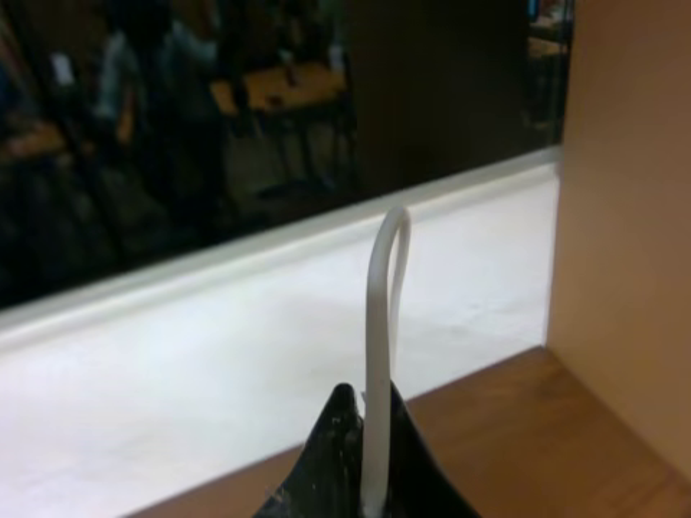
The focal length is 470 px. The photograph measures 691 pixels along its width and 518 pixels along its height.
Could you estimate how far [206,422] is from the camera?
0.691 metres

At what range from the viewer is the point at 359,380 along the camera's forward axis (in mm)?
764

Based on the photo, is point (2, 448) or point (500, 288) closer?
point (2, 448)

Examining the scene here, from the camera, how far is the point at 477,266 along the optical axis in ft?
2.416

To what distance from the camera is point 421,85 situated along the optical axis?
621 mm

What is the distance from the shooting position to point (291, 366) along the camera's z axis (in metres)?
0.697

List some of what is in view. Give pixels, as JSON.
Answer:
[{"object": "flat whitish cable", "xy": [380, 317]}]

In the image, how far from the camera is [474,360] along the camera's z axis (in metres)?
0.854

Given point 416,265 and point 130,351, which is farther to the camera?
point 416,265

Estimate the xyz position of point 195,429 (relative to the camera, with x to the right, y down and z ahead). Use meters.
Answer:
(-0.221, 0.251, 0.689)

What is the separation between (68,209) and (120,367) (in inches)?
8.07

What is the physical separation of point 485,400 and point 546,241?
0.293 m

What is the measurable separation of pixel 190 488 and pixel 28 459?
0.788 feet

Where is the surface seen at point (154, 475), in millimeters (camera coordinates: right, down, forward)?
(-287, 327, 705)

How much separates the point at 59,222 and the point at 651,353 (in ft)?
2.572

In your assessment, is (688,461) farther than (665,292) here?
Yes

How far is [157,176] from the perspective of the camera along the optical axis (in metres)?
0.555

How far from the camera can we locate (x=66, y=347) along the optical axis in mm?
552
